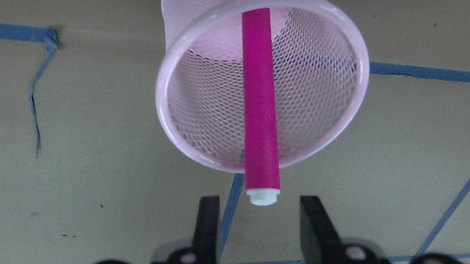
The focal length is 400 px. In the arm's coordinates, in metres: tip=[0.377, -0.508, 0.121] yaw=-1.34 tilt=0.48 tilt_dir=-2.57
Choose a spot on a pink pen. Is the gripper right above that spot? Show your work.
Pink pen: at (260, 112)
Spot straight below the gripper: (239, 151)
Error right in the picture ≈ 0.010 m
Error up in the picture ≈ 0.023 m
Picture right, in the arm's axes = (cos(yaw), sin(yaw)) = (cos(-1.34), sin(-1.34)) = (0.229, -0.973)
Picture up, in the arm's axes = (-sin(yaw), cos(yaw)) = (0.973, 0.229)
Move = error right × picture right + error up × picture up = 0.010 × (0.229, -0.973) + 0.023 × (0.973, 0.229) = (0.025, -0.004) m
Goal = tip + move = (0.377, -0.508) + (0.025, -0.004) = (0.402, -0.512) m
Length of the move = √(0.025² + (-0.004)²) = 0.025 m
Lined up (within 0.02 m)? 0.025 ≥ 0.02, so no
